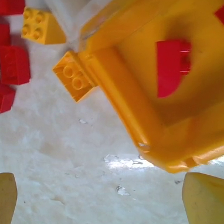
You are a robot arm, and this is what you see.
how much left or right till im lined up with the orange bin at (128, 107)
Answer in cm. 2.7cm to the right.
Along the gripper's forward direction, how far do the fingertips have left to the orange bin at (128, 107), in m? 0.109m.
